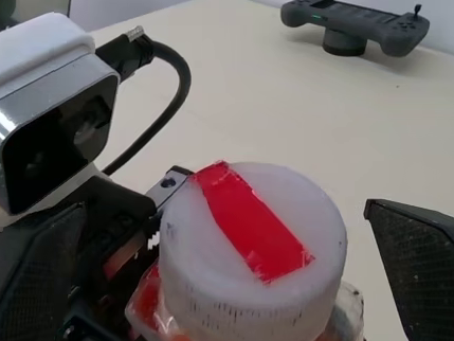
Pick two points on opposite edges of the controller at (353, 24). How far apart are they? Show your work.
True span ≈ 21.7 cm
Edge pixels: (280, 9), (422, 39)
Apparent span = sqrt((422 - 280)^2 + (39 - 9)^2) = 145 px
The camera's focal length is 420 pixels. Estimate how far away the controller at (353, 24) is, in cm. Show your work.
Distance = focal length * true span / apparent span = 420 * 21.7 / 145 = 62.9 cm
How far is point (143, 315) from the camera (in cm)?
12.3
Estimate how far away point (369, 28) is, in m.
0.585
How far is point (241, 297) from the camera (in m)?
0.089
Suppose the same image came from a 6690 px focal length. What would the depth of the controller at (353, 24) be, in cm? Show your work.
Distance = focal length * true span / apparent span = 6690 * 21.7 / 145 = 1001.2 cm
